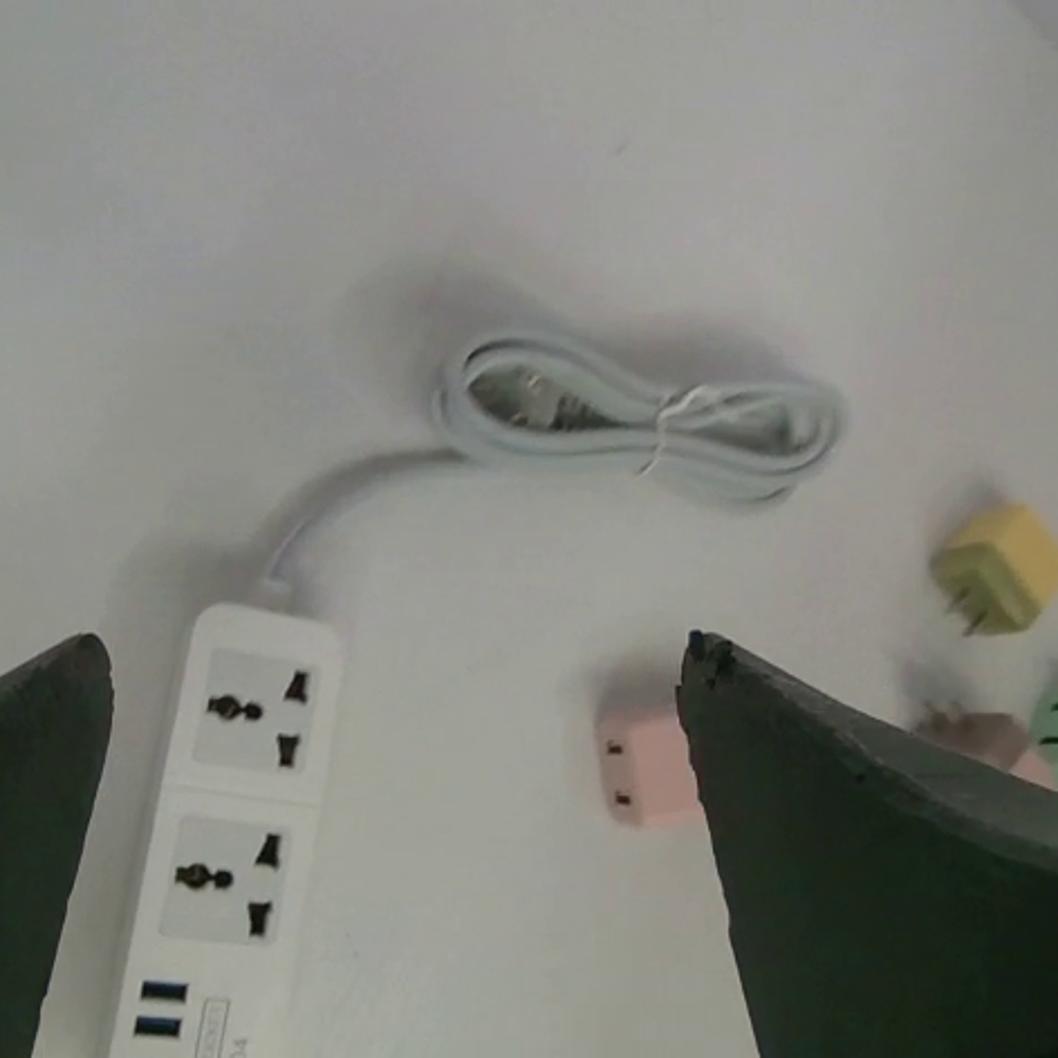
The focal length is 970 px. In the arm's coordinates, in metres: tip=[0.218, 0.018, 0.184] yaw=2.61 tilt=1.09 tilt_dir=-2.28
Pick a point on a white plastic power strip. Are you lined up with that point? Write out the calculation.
White plastic power strip: pixel (256, 707)
Going straight down, the gripper lands at: (236, 689)
Gap right in the picture: about 0.007 m
Gap up in the picture: about -0.005 m
Picture right, in the arm's axes = (cos(yaw), sin(yaw)) = (cos(2.61), sin(2.61)) = (-0.862, 0.507)
Picture up, in the arm's axes = (-sin(yaw), cos(yaw)) = (-0.507, -0.862)
Move = gap right * picture right + gap up * picture up = 0.007 * (-0.862, 0.507) + (-0.005) * (-0.507, -0.862) = (-0.003, 0.008) m
New position = tip + move = (0.218, 0.018) + (-0.003, 0.008) = (0.215, 0.026) m
Distance to move = sqrt((-0.003)^2 + 0.008^2) = 0.009 m
Lined up (within 0.02 m)? 0.009 < 0.02, so yes
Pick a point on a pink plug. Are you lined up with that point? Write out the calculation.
Pink plug: pixel (639, 738)
Going straight down, the gripper lands at: (236, 689)
Gap right in the picture: about 0.144 m
Gap up in the picture: about -0.016 m
Picture right, in the arm's axes = (cos(yaw), sin(yaw)) = (cos(2.61), sin(2.61)) = (-0.862, 0.507)
Picture up, in the arm's axes = (-sin(yaw), cos(yaw)) = (-0.507, -0.862)
Move = gap right * picture right + gap up * picture up = 0.144 * (-0.862, 0.507) + (-0.016) * (-0.507, -0.862) = (-0.116, 0.087) m
New position = tip + move = (0.218, 0.018) + (-0.116, 0.087) = (0.102, 0.105) m
Distance to move = sqrt((-0.116)^2 + 0.087^2) = 0.145 m
Lined up (within 0.02 m)? 0.145 >= 0.02, so no
